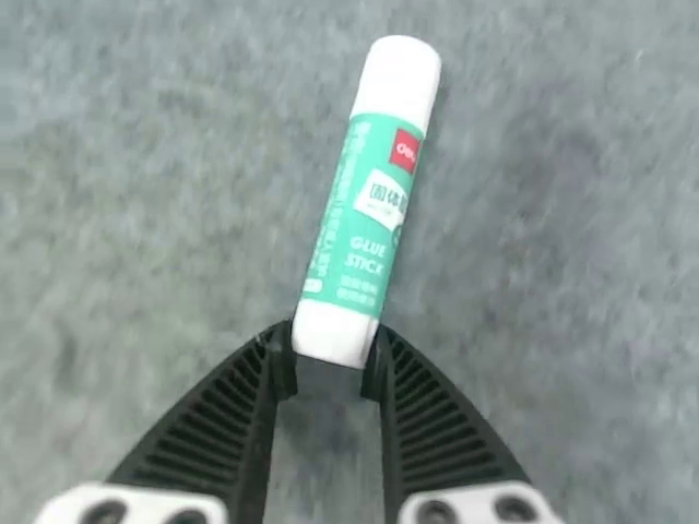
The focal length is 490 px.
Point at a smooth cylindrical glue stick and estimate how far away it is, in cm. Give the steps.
Position in the image: (341, 305)
Endpoints: (325, 360), (414, 39)
Span in pixels = sqrt((414 - 325)**2 + (360 - 39)**2) = 333 px
Real span ~ 9.3 cm
Distance from the camera = focal length * real span / span in pixels = 490 * 9.3 / 333 = 13.7 cm
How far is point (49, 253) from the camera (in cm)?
12.5
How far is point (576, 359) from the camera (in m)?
0.153
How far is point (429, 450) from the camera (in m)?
0.091
